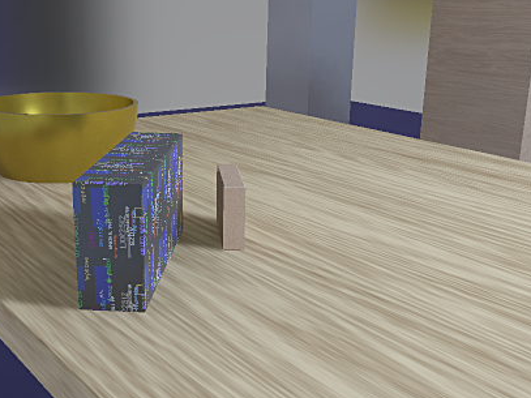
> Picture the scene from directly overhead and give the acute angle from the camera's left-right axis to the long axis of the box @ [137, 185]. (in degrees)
88 deg
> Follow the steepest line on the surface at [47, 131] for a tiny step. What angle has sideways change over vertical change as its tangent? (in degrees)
8 deg
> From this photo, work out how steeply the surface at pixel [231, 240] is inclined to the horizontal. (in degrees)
90 deg
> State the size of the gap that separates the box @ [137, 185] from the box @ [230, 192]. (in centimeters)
3.1 centimetres
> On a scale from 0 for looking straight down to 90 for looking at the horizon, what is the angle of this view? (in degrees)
74 deg
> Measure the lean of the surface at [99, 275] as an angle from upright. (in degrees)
0 deg
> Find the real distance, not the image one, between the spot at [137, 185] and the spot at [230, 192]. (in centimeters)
13.3 centimetres
